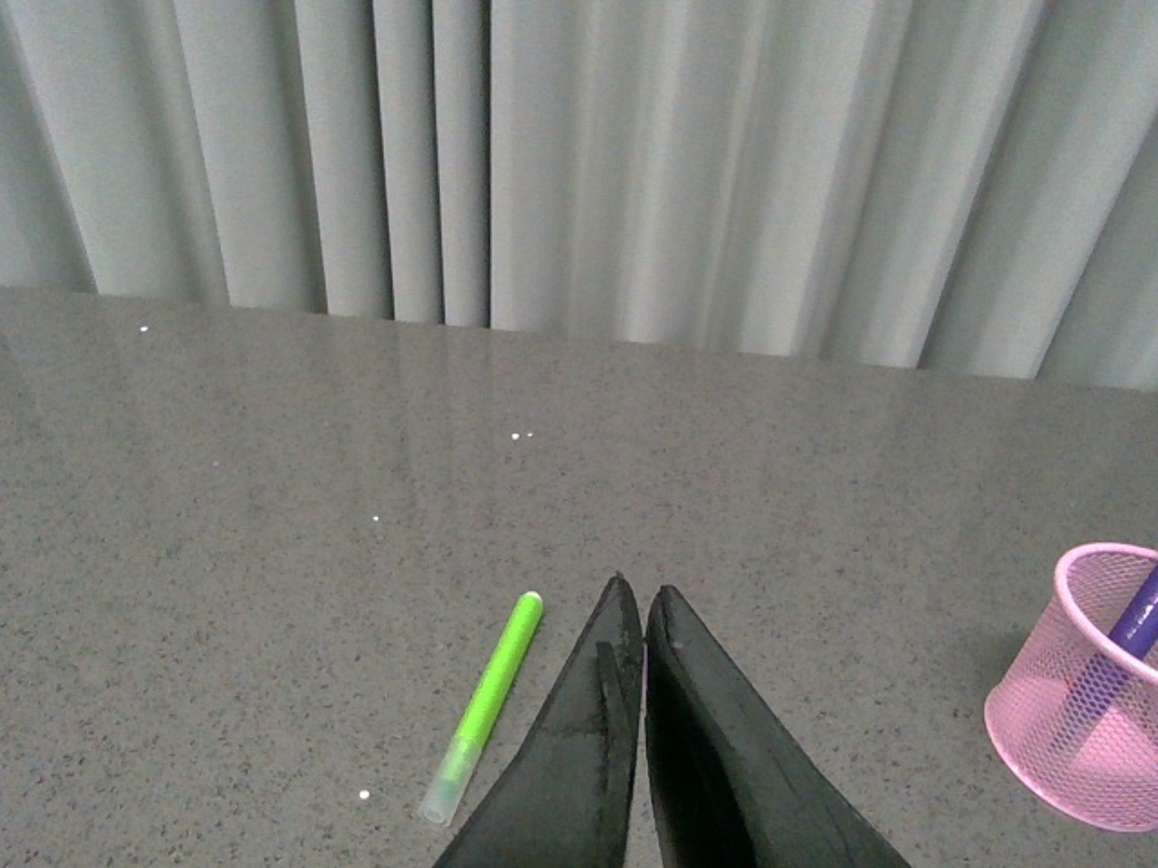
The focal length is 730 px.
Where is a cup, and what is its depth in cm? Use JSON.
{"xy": [1086, 715], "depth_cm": 30.5}
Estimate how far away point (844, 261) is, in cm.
67.7
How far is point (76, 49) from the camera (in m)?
0.627
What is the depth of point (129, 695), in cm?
35.1
